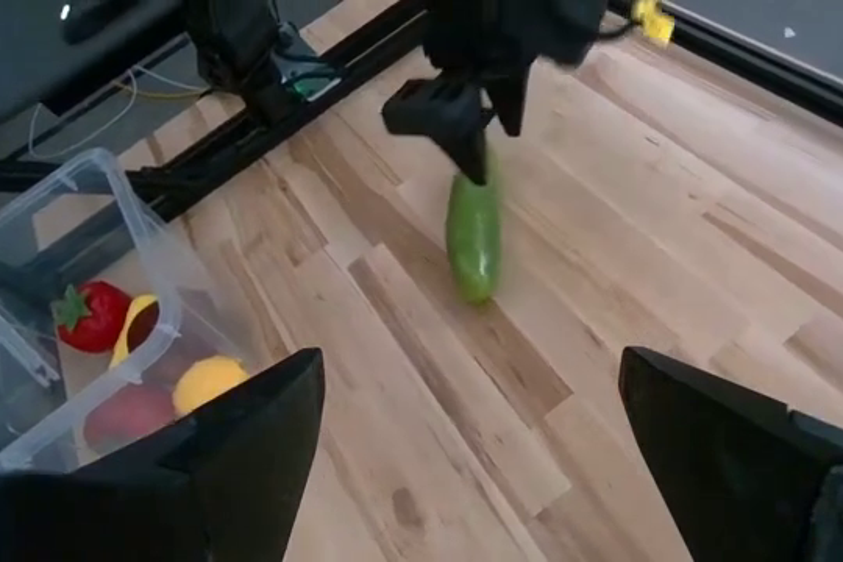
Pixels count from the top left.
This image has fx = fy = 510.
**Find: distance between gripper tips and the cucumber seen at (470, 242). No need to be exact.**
Distance is 31 cm.

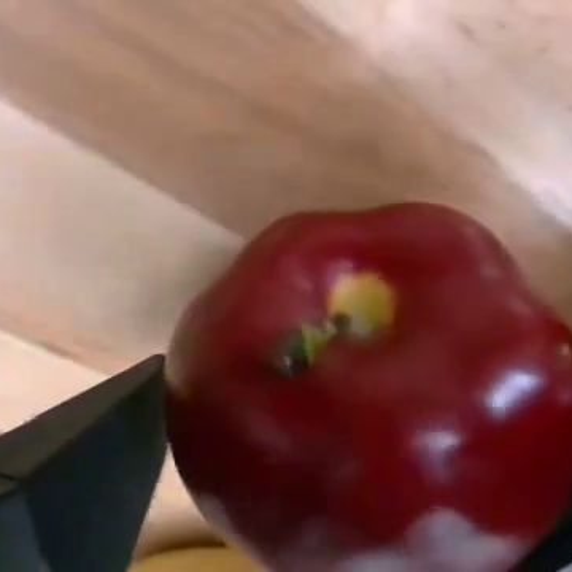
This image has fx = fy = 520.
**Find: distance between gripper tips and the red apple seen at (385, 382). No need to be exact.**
Distance is 4 cm.

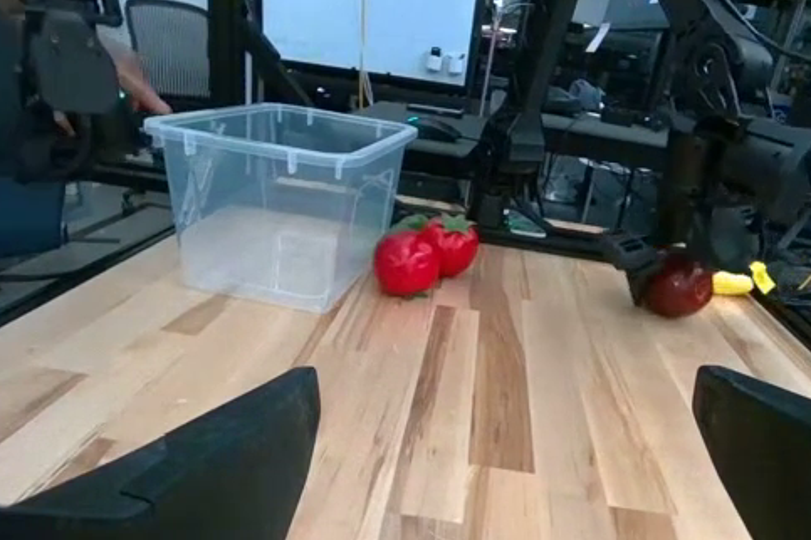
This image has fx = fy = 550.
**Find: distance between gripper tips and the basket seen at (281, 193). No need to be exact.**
Distance is 39 cm.

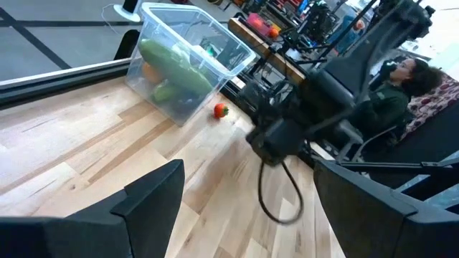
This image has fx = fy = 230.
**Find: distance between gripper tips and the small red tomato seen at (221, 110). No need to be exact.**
Distance is 45 cm.

